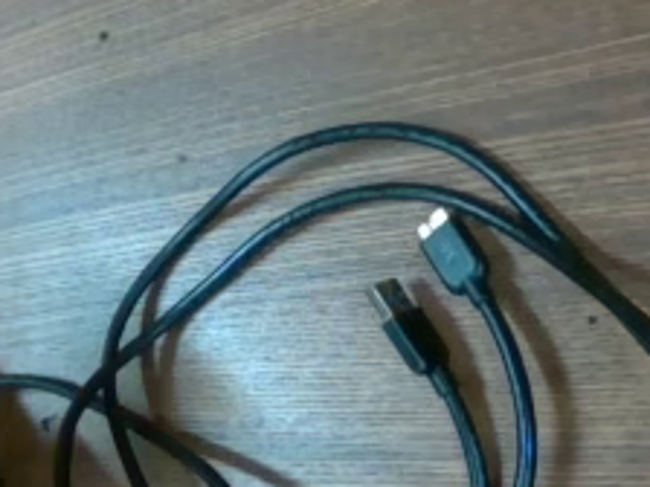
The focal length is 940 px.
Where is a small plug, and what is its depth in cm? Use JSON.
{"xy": [413, 334], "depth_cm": 29.5}
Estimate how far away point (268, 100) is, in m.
0.349
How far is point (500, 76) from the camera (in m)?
0.299
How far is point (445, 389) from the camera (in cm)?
29.1
